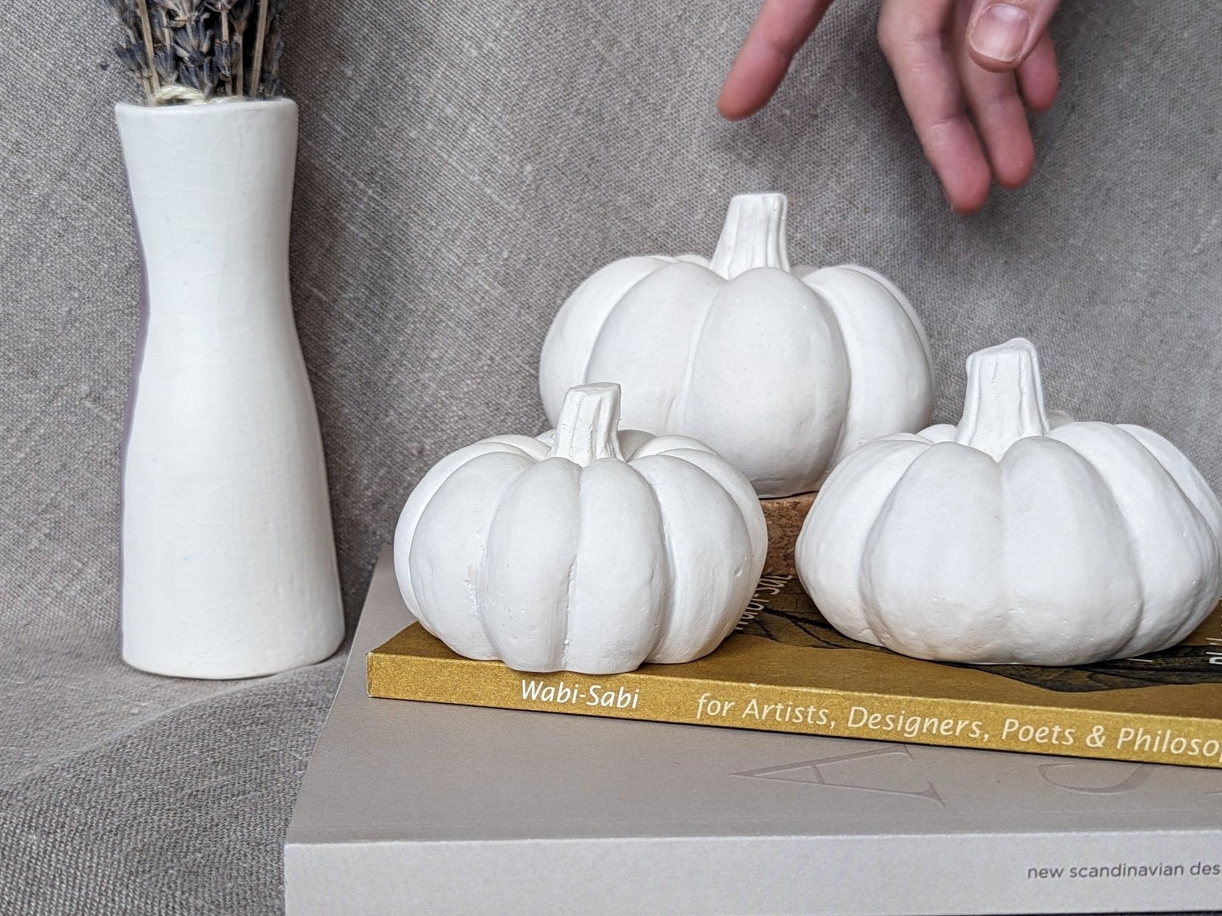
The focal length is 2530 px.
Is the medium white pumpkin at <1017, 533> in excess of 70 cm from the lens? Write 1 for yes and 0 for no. 0
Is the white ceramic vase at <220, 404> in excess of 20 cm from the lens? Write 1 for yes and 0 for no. 1
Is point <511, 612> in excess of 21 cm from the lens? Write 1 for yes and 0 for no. 1
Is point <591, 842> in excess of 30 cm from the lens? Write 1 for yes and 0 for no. 1
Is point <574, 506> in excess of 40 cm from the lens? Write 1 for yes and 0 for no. 1
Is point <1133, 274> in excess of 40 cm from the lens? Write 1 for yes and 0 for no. 1
